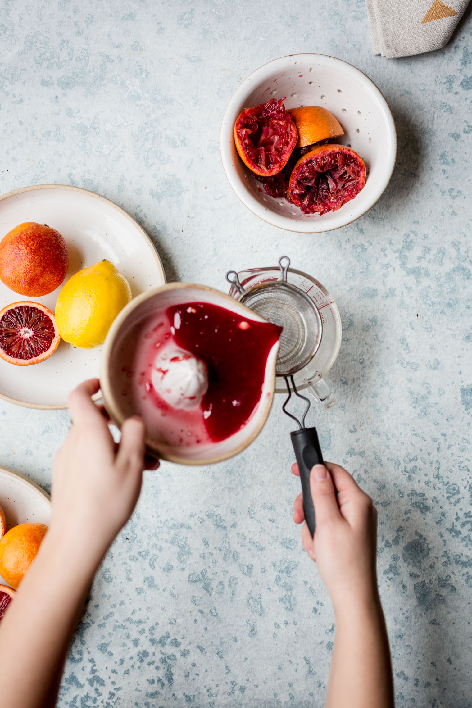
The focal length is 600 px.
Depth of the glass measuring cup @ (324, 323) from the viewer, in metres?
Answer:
Approx. 0.518 m.
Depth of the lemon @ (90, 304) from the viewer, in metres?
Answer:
Approx. 0.484 m.
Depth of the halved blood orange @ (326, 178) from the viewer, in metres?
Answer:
Approx. 0.512 m.
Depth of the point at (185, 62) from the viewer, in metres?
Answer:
Approx. 0.553 m.
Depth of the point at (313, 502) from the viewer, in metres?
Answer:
Approx. 0.437 m.
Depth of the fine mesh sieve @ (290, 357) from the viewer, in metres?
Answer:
Approx. 0.508 m.
